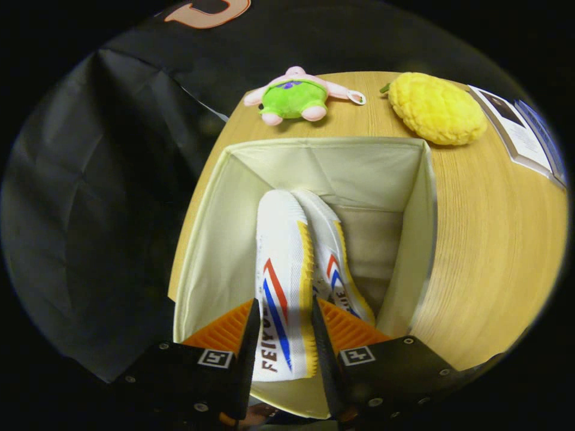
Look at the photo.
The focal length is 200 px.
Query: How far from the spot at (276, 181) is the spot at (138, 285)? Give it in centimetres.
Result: 75
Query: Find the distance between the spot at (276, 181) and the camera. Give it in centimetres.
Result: 27
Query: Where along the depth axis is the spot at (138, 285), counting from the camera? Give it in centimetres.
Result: 57
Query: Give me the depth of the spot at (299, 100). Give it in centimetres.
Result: 33
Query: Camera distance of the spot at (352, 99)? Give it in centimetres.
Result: 35
